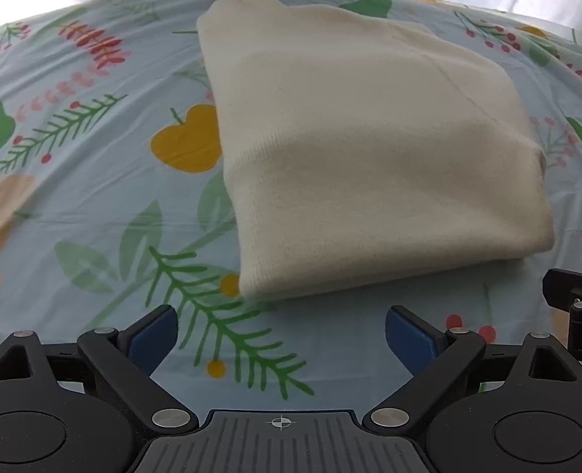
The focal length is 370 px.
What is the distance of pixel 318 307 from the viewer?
20.3 cm

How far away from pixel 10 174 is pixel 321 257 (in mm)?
256

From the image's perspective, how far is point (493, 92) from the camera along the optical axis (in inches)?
9.23

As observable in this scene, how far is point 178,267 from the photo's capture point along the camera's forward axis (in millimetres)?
211

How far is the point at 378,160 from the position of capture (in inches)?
7.80

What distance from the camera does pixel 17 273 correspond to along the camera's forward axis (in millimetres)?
198

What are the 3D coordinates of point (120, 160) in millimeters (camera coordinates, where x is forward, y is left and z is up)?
(246, 124, 54)

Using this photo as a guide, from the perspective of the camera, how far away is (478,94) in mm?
228

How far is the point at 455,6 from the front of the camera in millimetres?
408

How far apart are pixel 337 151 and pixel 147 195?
0.417ft

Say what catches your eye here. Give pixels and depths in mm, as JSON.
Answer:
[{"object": "single folded cream garment", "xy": [368, 151], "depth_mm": 198}]

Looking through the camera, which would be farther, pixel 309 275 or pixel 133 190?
pixel 133 190

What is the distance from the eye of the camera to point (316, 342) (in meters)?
0.194

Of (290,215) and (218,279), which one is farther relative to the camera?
(218,279)

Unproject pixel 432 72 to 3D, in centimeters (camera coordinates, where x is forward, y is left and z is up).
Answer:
(23.5, -10.3, 11.7)

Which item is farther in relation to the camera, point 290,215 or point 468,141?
point 468,141

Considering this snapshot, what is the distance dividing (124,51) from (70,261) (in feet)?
0.740

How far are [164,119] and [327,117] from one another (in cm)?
13.6
